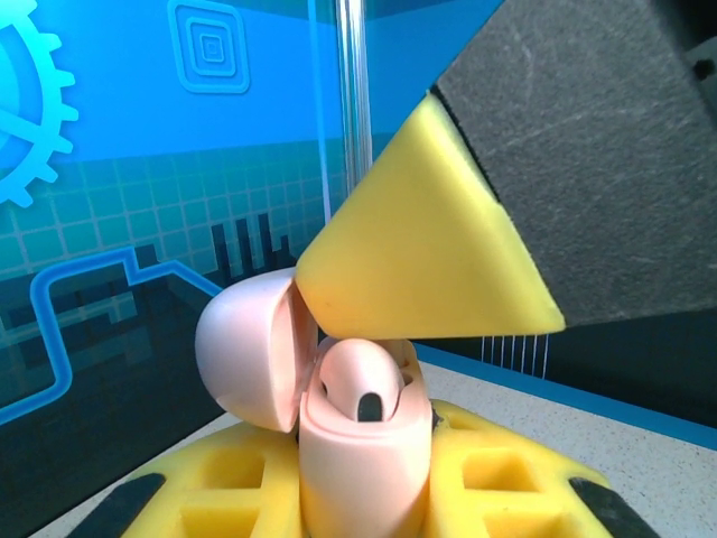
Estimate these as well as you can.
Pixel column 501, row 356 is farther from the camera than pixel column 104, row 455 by 0.23 m.
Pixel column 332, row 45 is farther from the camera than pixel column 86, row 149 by 0.27 m.
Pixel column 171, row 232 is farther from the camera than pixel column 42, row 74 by 0.14 m.
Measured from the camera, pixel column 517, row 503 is 0.05 m away.
